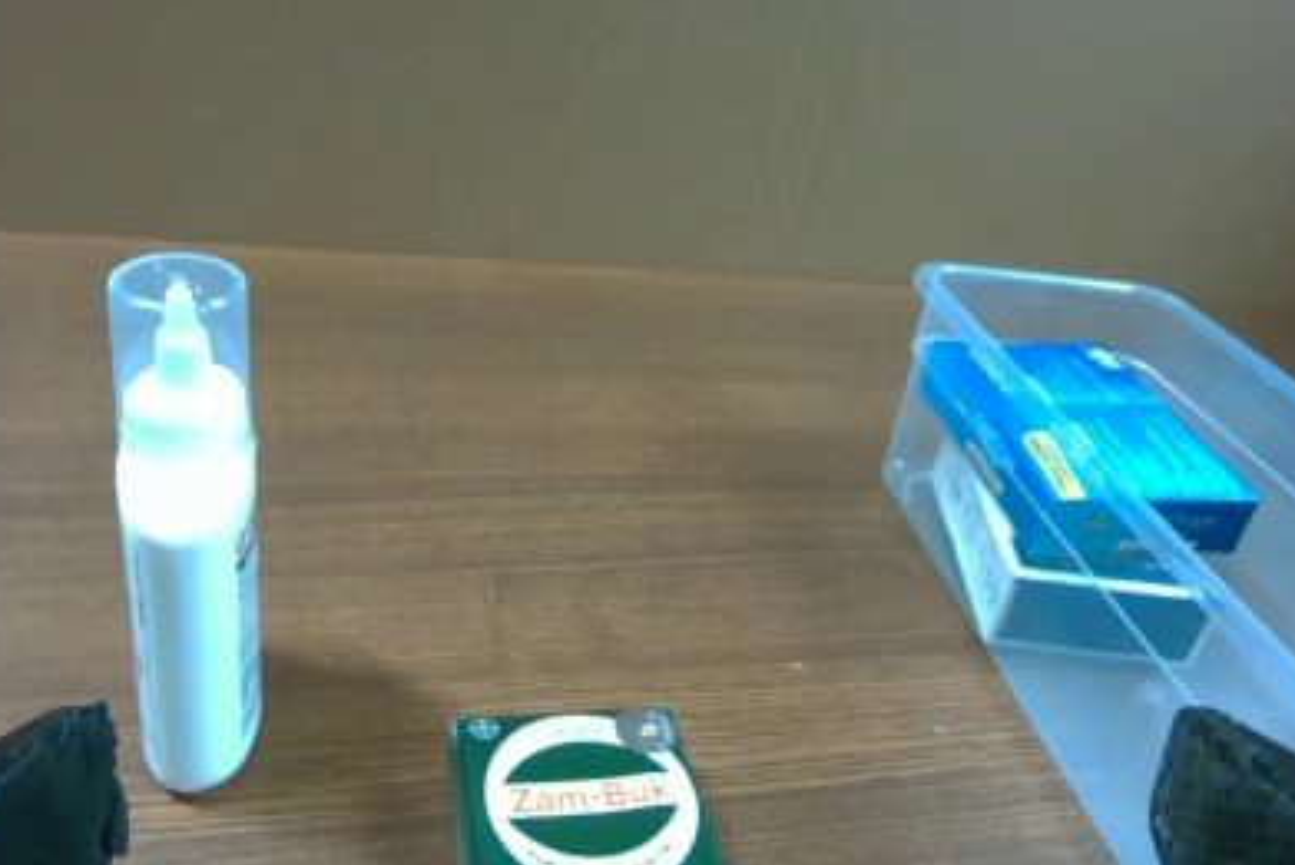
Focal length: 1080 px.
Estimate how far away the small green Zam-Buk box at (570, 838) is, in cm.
27.9
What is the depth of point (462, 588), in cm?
37.7
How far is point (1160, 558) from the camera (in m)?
0.299
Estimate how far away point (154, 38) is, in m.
0.517
